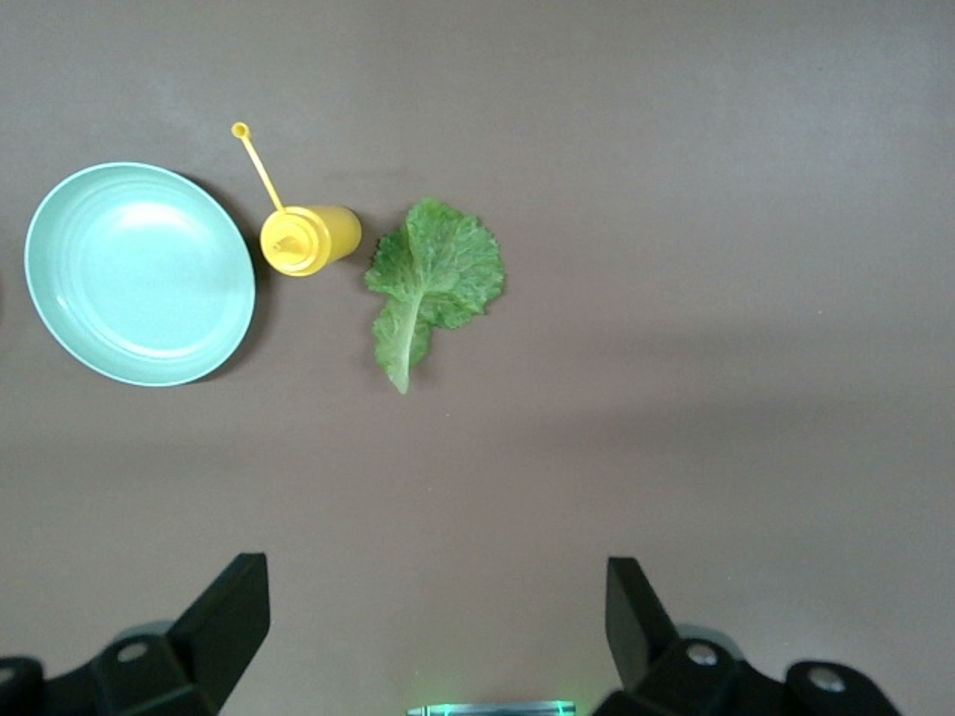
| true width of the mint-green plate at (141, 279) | 19.9 cm |
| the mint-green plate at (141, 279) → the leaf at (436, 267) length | 27.4 cm |
